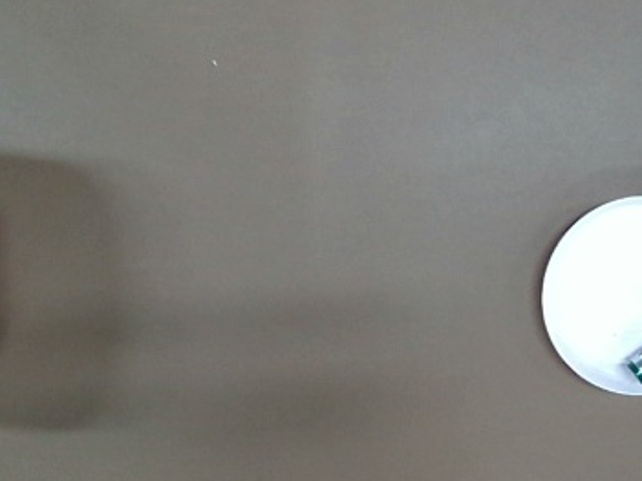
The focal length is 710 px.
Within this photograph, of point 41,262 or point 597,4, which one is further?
point 41,262

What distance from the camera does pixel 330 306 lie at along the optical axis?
26.26 inches

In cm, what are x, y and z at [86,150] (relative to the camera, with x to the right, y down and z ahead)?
(-21.2, -8.2, 68.7)

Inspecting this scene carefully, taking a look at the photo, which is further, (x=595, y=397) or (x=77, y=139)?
(x=77, y=139)

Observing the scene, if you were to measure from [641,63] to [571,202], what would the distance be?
142 mm

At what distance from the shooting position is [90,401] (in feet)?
2.303

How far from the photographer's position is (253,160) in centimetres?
66.8

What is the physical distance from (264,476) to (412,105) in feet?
1.239

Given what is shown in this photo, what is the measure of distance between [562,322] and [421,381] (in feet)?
0.468

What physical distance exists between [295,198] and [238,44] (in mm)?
148

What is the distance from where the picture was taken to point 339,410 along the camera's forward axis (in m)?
0.672

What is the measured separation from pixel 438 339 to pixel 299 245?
0.156 m

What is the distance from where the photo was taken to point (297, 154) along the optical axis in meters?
0.662

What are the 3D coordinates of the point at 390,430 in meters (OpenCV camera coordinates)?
(0.066, 0.181, 0.667)

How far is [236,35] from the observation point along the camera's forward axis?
0.662m

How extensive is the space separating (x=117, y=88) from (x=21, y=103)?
0.296ft

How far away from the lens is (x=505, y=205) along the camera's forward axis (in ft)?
2.099

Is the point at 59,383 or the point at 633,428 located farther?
the point at 59,383

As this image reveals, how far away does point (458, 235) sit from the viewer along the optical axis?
64.7 cm

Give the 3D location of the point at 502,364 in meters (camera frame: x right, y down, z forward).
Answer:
(0.170, 0.117, 0.649)

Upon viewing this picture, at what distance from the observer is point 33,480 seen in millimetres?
714
